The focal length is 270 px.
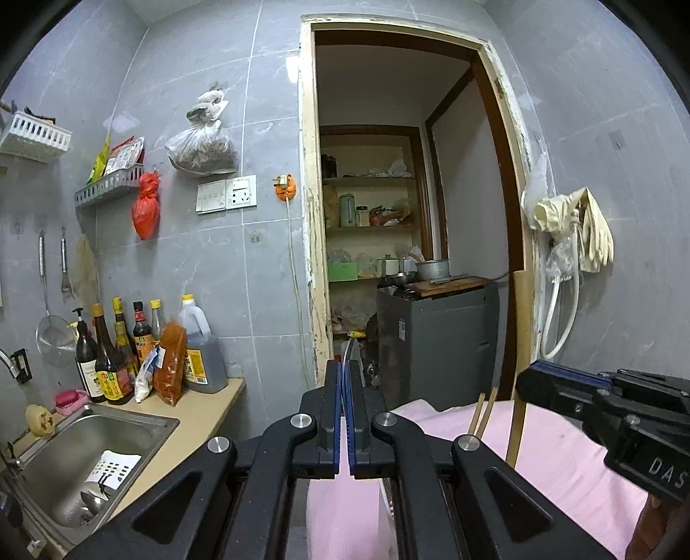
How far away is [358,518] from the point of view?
24.8cm

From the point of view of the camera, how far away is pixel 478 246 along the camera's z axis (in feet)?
4.28

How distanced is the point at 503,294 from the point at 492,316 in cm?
11.7

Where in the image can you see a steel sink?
(86, 456)

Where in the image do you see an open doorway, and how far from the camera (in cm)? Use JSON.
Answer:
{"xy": [401, 216], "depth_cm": 194.2}

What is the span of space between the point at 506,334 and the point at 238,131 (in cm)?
112.6

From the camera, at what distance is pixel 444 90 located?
120.1 centimetres

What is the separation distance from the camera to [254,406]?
0.70m

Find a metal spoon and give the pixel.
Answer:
(352, 350)

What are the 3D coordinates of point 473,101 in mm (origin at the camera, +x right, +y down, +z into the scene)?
(710, -1066, 986)

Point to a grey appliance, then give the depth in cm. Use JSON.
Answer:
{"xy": [435, 340], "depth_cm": 108.7}

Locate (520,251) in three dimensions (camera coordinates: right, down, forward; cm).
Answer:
(62.0, -16.6, 75.2)

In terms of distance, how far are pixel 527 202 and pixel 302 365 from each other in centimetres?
84.6

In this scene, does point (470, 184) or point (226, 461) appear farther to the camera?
point (470, 184)

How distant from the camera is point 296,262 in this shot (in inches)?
25.97

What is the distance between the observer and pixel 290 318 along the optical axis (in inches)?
26.74

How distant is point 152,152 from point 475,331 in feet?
4.77

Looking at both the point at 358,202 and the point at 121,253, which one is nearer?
the point at 121,253

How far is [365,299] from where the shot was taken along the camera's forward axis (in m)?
2.03

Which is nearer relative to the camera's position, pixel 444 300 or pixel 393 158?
pixel 444 300

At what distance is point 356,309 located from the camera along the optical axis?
2003 millimetres
